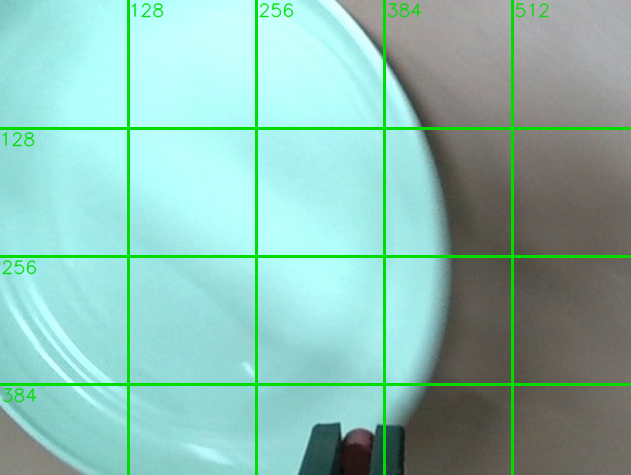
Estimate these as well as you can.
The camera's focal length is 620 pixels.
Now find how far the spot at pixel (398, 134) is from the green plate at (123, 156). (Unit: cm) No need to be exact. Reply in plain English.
It comes to 11 centimeters.

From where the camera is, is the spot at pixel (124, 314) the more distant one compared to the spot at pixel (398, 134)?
yes

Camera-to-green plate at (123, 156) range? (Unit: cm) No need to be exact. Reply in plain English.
I'd say 23 centimeters.

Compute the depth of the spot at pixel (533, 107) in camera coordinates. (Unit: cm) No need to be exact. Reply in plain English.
18 centimeters or so.

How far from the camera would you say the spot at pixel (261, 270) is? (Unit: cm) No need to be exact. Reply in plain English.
Close to 22 centimeters.

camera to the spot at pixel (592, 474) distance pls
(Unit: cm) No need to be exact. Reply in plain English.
It's about 20 centimeters away.

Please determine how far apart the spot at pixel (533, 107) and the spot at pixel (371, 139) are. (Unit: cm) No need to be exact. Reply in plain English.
My estimate is 5 centimeters.

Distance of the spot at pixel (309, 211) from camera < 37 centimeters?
yes

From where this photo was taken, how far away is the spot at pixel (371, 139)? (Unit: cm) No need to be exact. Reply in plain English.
19 centimeters, roughly.

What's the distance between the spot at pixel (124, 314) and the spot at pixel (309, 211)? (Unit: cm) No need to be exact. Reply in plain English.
About 9 centimeters, straight-line.

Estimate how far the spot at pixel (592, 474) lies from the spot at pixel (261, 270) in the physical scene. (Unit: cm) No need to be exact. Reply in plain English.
Roughly 13 centimeters.

